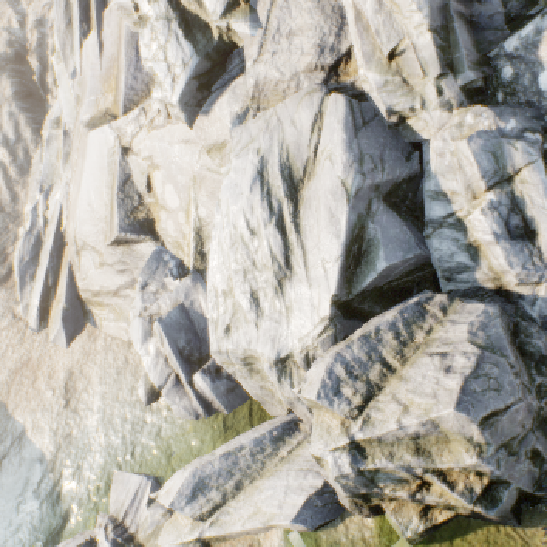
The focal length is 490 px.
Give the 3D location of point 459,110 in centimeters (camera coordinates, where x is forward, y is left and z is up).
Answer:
(814, -305, 267)

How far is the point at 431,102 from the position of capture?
838cm

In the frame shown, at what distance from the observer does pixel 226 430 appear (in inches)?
477

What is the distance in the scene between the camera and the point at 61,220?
67.7 ft

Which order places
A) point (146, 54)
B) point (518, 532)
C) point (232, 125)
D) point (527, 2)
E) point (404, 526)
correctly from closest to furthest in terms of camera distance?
point (518, 532) < point (404, 526) < point (527, 2) < point (232, 125) < point (146, 54)

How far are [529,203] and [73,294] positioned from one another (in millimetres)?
16498

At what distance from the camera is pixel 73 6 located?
62.7 ft

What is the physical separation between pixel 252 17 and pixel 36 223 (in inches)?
589

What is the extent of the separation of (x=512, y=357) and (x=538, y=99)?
4.23 meters

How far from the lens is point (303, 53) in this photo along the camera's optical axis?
1059 centimetres

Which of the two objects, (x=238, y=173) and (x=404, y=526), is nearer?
(x=404, y=526)

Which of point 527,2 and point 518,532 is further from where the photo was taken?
point 527,2

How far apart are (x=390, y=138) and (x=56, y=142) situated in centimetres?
1864

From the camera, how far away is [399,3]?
7.95 metres

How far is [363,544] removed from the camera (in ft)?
25.7

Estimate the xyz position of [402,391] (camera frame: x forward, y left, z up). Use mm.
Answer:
(6975, -1821, -1670)

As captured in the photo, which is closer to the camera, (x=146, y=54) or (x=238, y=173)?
(x=238, y=173)

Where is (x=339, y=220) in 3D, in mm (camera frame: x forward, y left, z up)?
(8708, -1153, 937)

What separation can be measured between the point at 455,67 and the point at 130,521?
39.3ft

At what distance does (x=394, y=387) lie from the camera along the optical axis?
718 cm

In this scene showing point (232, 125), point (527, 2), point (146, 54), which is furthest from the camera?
point (146, 54)

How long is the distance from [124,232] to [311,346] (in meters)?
9.37

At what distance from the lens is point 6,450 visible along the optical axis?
1671cm
